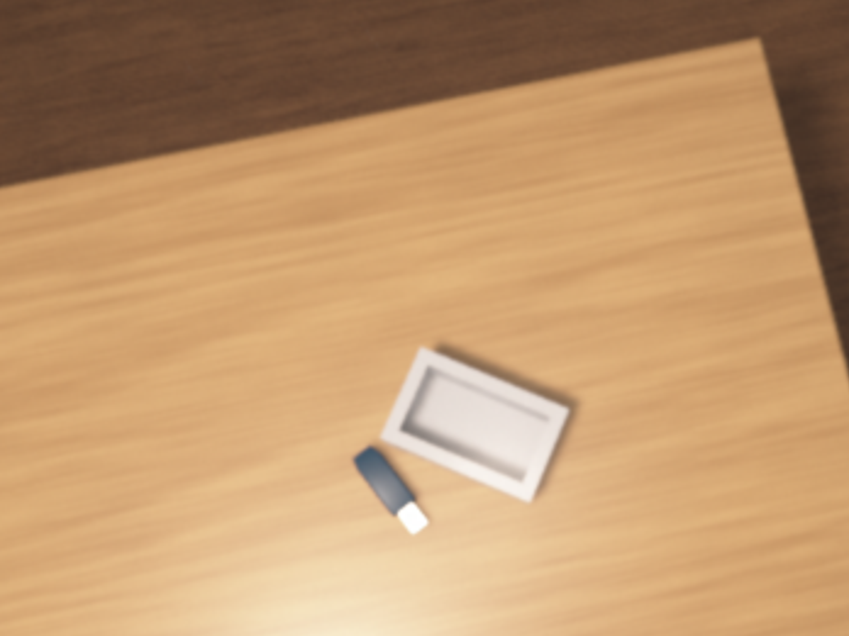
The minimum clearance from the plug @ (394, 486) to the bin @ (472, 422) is 0.005 m.
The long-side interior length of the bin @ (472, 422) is 0.061 m.
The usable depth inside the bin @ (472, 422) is 0.028 m.
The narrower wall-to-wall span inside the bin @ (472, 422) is 0.033 m.
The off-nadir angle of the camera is 12°.
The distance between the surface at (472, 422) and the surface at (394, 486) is 0.048 m.
